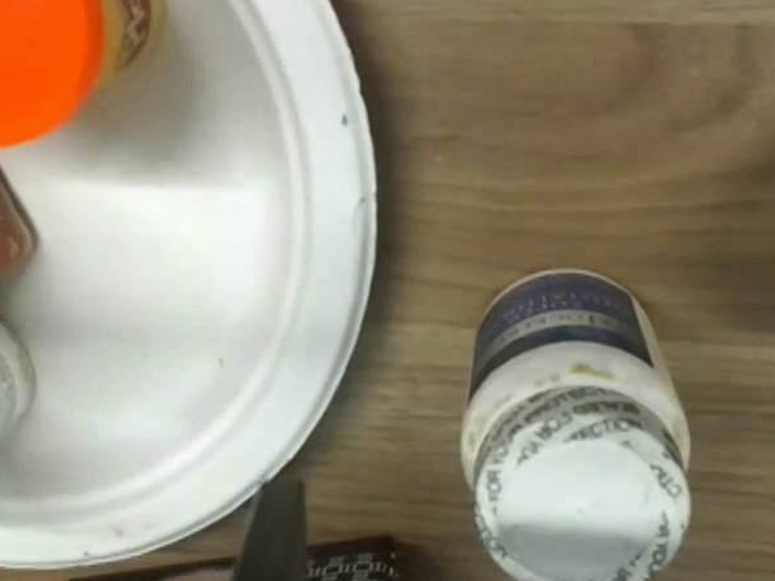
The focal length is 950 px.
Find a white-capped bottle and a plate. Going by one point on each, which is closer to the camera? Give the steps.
White-capped bottle: at (577, 431), depth ≈ 16.6 cm
Plate: at (171, 249), depth ≈ 25.6 cm
Depths: 16.6 < 25.6
Closer to the camera: white-capped bottle
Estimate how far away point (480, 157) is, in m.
0.236
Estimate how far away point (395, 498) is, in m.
0.278
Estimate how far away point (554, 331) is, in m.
0.197
